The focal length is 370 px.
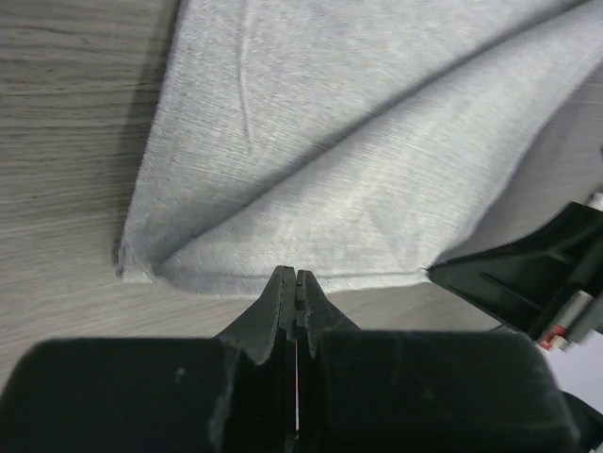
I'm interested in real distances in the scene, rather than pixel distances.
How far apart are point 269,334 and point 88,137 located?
0.321 ft

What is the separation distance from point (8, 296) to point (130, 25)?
10.8 cm

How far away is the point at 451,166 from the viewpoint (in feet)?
0.80

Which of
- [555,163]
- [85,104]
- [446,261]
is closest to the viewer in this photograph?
[85,104]

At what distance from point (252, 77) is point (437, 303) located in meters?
0.28

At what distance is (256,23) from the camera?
0.14 metres

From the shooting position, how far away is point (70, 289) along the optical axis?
14.9 centimetres

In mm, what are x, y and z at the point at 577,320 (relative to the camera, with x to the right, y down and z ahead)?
(187, 62, 249)

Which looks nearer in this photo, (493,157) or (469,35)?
(469,35)

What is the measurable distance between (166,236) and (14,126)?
6.6 centimetres

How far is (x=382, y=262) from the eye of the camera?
10.08 inches

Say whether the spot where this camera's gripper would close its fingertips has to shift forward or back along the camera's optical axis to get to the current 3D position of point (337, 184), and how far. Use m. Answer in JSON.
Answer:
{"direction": "forward", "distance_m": 0.042}

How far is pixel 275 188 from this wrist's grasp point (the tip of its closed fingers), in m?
0.05

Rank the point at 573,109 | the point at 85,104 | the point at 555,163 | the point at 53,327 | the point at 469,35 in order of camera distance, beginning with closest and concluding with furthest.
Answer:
the point at 85,104, the point at 53,327, the point at 469,35, the point at 573,109, the point at 555,163

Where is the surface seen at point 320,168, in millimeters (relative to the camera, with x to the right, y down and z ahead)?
(9, -30, 185)

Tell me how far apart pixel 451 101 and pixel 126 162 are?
0.17 metres

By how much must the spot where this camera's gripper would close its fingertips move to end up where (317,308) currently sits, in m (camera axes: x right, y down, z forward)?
(0.007, 0.003, -0.052)

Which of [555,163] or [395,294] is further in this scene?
[555,163]

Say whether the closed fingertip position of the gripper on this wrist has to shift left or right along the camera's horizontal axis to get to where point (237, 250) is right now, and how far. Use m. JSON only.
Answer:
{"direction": "left", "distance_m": 0.028}

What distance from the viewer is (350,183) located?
0.20 meters

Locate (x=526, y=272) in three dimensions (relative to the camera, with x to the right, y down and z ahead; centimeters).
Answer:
(16.3, 3.2, 26.8)

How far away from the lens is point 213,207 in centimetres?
16.7

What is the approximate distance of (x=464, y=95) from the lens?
21.4 centimetres

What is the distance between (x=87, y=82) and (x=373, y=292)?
223 millimetres

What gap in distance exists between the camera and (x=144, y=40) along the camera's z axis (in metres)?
0.12

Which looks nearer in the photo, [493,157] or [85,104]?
[85,104]

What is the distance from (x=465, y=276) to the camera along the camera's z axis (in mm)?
285
